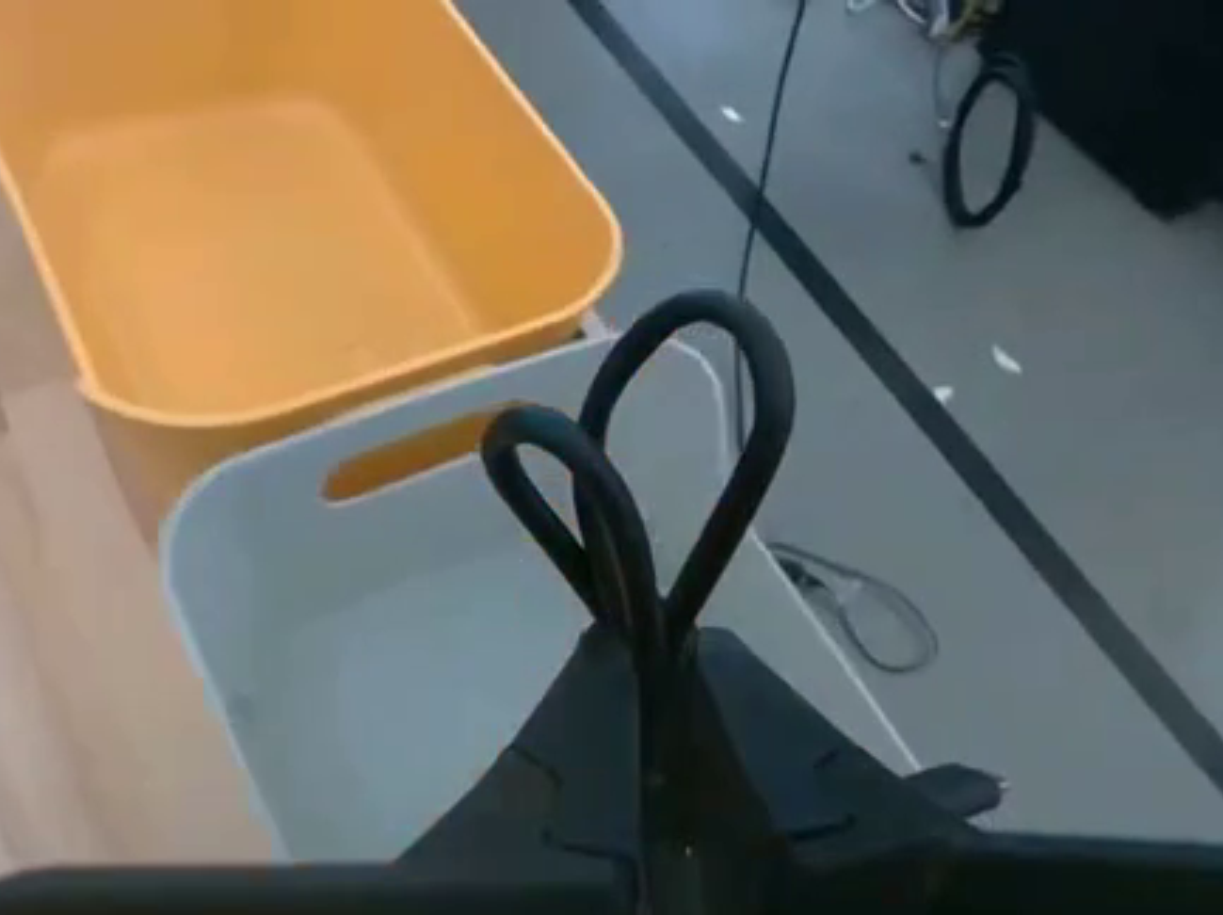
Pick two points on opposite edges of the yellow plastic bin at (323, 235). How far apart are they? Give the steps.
True span ~ 16.0 cm
Edge pixels: (37, 260), (492, 59)
Span in the image = sqrt((492 - 37)**2 + (260 - 59)**2) = 497 px
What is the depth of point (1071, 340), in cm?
170.1
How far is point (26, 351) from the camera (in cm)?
28.5
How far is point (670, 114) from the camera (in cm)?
180.5
